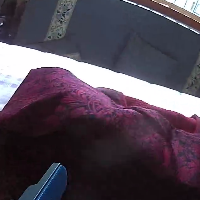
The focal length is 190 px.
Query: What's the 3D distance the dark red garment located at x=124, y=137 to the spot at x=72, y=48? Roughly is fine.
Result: 111 cm.
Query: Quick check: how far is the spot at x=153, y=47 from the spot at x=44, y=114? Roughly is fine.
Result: 113 cm.
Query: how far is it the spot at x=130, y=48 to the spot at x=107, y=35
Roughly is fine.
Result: 18 cm.
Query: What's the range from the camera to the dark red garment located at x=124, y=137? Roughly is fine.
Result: 17 cm.
